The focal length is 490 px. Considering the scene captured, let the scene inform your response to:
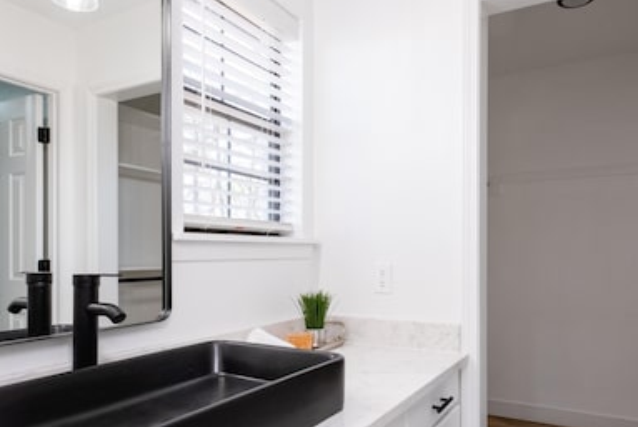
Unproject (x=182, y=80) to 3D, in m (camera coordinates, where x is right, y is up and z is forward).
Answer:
(-0.40, 0.39, 1.54)

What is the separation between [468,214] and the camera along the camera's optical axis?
5.46 feet

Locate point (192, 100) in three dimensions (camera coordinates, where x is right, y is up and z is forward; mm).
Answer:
(-379, 339, 1579)

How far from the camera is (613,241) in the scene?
290 cm

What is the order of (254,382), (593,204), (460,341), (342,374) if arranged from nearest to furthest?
(342,374) < (254,382) < (460,341) < (593,204)

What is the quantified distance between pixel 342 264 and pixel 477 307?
0.58 metres

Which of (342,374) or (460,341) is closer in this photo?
(342,374)

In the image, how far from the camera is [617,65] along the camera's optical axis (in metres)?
2.96

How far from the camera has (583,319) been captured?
2.97 metres

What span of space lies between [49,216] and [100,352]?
35 centimetres

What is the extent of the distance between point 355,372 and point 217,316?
1.56 feet

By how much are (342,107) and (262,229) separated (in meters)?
0.60

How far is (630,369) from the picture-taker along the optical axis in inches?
110

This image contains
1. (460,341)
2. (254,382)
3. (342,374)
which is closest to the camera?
(342,374)

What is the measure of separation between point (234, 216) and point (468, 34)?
3.41 feet

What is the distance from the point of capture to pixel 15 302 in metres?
1.09

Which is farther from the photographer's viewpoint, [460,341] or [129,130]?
[460,341]

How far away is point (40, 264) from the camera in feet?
3.72

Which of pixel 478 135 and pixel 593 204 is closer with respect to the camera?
pixel 478 135

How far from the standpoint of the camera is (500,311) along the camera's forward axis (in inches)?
130

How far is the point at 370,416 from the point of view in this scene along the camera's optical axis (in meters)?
1.04

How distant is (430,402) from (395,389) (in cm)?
22

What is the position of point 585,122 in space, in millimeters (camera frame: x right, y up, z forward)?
(1744, 590, 3058)
